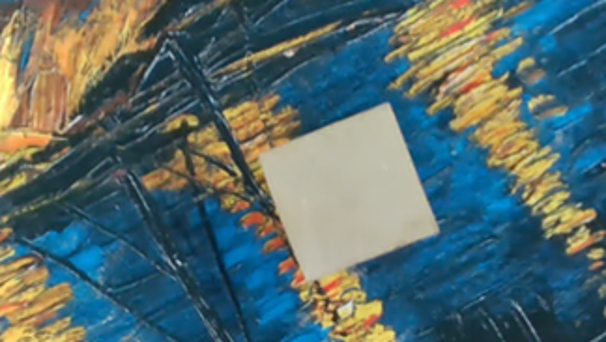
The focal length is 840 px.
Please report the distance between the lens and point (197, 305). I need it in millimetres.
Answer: 406 millimetres.
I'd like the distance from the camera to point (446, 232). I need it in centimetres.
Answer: Roughly 40.6 centimetres from the viewpoint.
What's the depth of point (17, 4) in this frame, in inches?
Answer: 16.1 inches, roughly.
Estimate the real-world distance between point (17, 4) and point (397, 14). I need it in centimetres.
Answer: About 18.2 centimetres, straight-line.
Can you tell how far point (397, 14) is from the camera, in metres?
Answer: Roughly 0.406 metres.
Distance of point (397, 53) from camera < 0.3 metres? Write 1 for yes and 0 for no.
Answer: 0
